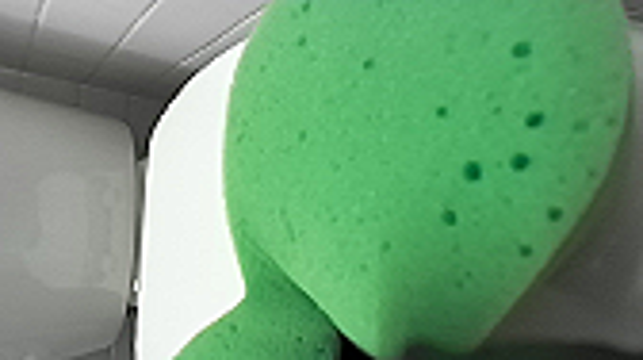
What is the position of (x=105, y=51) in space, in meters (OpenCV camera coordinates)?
(-0.282, -0.179, 0.452)

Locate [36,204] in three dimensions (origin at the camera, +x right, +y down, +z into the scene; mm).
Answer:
(-335, 27, 403)

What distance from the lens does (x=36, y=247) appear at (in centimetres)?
39.9

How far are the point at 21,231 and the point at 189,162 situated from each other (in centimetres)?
26.7

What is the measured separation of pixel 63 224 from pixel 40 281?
0.072m

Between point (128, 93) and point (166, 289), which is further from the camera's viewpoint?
point (128, 93)

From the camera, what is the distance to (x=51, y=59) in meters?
0.478

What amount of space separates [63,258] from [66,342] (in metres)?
0.123

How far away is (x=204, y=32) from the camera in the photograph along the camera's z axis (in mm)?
394

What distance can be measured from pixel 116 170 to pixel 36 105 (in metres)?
0.128

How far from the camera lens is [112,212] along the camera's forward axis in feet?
1.503

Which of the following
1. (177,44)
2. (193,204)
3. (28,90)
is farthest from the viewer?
(28,90)

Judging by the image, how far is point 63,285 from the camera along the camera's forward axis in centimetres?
41.9

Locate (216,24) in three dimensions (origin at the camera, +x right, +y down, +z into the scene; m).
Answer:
(-0.109, -0.179, 0.378)

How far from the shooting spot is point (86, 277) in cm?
43.4

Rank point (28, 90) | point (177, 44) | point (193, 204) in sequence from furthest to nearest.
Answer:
1. point (28, 90)
2. point (177, 44)
3. point (193, 204)

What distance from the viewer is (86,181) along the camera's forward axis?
443 millimetres

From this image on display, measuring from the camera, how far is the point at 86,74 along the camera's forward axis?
0.530m

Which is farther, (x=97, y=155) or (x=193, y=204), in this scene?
(x=97, y=155)

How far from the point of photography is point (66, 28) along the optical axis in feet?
1.297

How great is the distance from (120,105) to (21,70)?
144 mm

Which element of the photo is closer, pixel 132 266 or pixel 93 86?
pixel 132 266

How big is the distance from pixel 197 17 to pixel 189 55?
4.09 inches
